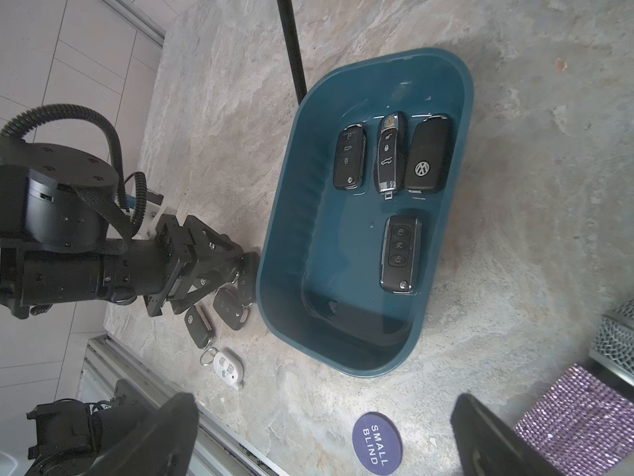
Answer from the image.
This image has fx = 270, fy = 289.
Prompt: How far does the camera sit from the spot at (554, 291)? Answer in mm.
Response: 193

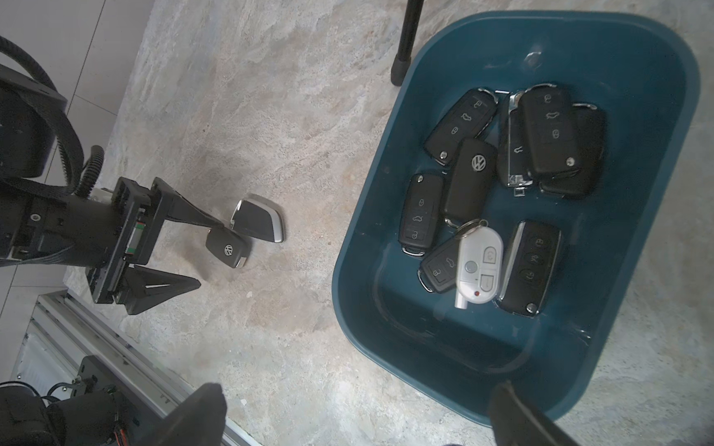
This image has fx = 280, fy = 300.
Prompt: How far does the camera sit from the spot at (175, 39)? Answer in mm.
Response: 497

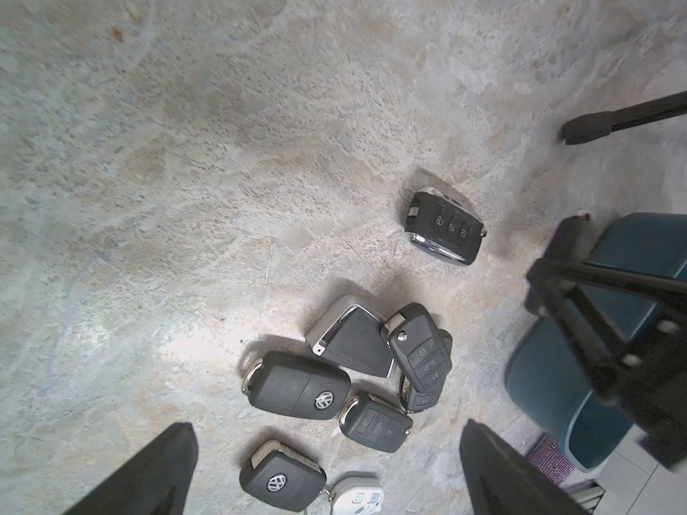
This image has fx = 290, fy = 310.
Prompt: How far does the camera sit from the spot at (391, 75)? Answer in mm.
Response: 156

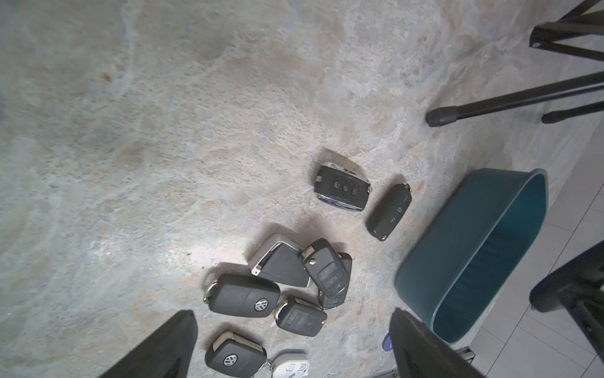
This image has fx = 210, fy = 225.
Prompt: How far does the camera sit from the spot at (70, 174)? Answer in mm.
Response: 123

